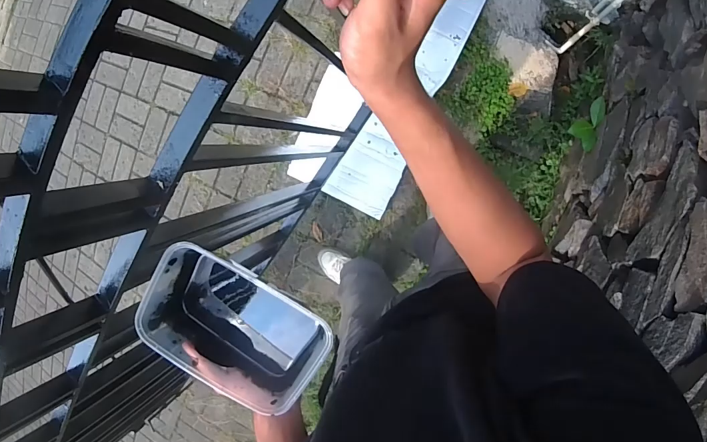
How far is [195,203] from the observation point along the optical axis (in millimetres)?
1543

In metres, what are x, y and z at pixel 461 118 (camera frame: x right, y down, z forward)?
(0.369, -0.332, 1.310)

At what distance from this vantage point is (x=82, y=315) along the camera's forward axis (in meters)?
0.46

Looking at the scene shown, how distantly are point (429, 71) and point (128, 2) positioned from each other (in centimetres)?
119.1

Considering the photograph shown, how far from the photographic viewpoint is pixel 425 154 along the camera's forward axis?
29.3 centimetres

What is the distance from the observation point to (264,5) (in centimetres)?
38.3

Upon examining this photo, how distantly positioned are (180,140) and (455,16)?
1.11 m

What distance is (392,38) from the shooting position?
214 mm

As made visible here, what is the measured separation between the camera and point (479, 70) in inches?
49.88

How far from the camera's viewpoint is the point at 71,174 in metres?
1.68

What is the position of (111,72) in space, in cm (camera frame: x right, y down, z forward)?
(-110.0, -69.0, 156.3)

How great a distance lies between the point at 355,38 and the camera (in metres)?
0.22

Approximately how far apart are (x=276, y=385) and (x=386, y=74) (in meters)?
0.31

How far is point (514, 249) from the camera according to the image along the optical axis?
33.7 centimetres

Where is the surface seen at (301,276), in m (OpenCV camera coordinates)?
(-0.191, 0.208, 1.510)
